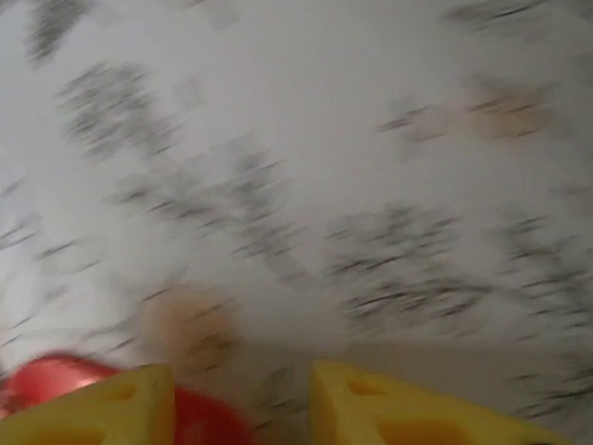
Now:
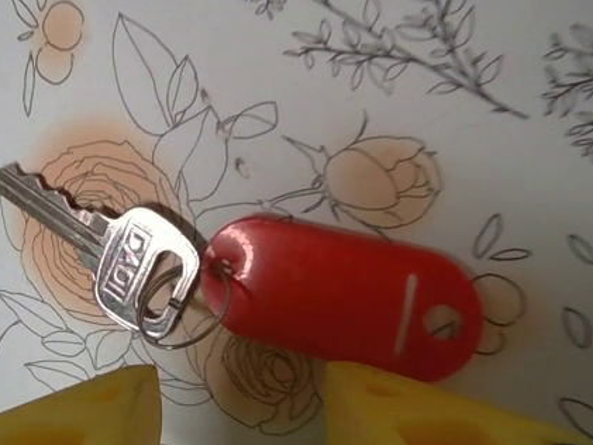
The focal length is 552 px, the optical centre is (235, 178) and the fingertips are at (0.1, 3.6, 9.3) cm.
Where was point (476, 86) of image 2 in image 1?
[278, 251]
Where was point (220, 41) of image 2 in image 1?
[52, 173]
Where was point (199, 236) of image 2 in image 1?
[2, 366]
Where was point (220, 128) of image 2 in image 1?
[40, 258]
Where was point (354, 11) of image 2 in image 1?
[180, 168]
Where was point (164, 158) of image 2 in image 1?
out of view
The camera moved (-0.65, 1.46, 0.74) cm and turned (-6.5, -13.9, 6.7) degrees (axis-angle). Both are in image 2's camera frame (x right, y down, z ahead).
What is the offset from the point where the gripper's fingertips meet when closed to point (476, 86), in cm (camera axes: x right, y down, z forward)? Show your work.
Match in image 1: (278, 251)
Lens distortion: small
Without the rotation = (278, 251) rotated by (6.5, 13.9, -6.7) degrees = (422, 176)
Shift in y = 176 - 86 = 90 px
Pixels from centre = 176 - 178 = -2 px
Depth = (focal length * move down - pixels from centre * move ahead) / shift = (552 * 1.46 - (-2) * 0.74) / 90 = (805.92 - (-1.48)) / 90 = 807.4 / 90 = 9.0 cm
Right of the camera = (x - centre x) * depth / focal length = (476 - 235) * 9.0 / 552 = 3.9 cm
Down from the camera = (y - centre y) * depth / focal length = (86 - 178) * 9.0 / 552 = -1.5 cm
From the fingertips = (right, down, depth) - fingertips = (3.9, -1.5, 9.0) - (0.1, 3.6, 9.3) = (3.8, -5.1, -0.3) cm
Is that point where the fingertips would close? no
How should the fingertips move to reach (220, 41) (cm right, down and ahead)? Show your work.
Match in image 1: (52, 173)
Lens distortion: small
Without the rotation = (52, 173) rotated by (6.5, 13.9, -6.7) degrees = (188, 125)
Shift in y = 125 - 41 = 84 px
Pixels from centre = 125 - 178 = -53 px
Depth = (focal length * move down - pixels from centre * move ahead) / shift = (552 * 1.46 - (-53) * 0.74) / 84 = (805.92 - (-39.22)) / 84 = 845.14 / 84 = 10.1 cm
Right of the camera = (x - centre x) * depth / focal length = (220 - 235) * 10.1 / 552 = -0.3 cm
Down from the camera = (y - centre y) * depth / focal length = (41 - 178) * 10.1 / 552 = -2.5 cm
From the fingertips = (right, down, depth) - fingertips = (-0.3, -2.5, 10.1) - (0.1, 3.6, 9.3) = (-0.4, -6.1, 0.8) cm
Is that point where the fingertips would close? no
